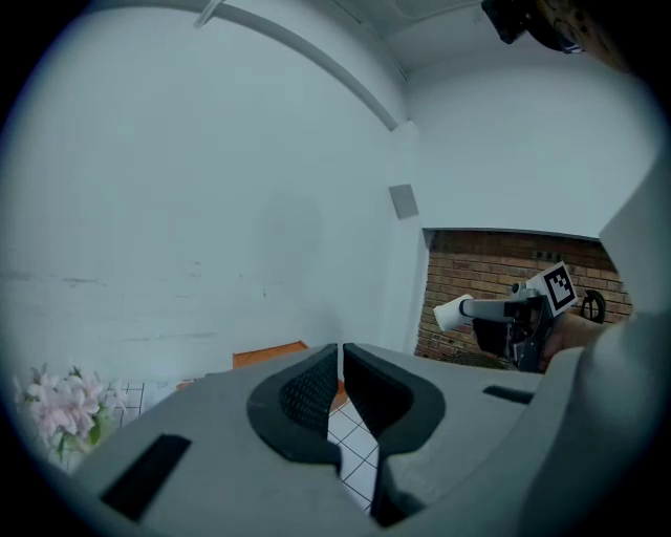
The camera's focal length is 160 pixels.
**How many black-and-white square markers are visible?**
Just one

**Range to the surface at column 251, row 220, in millimeters? A rough figure will do.**
436

**Is the point at column 453, row 312 at a shallower depth than the surface at column 361, row 283? Write 1 for yes and 0 for no.**
1

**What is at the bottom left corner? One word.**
Flowers

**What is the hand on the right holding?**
The hand is holding a gripper device with a black-and-white square marker on it.

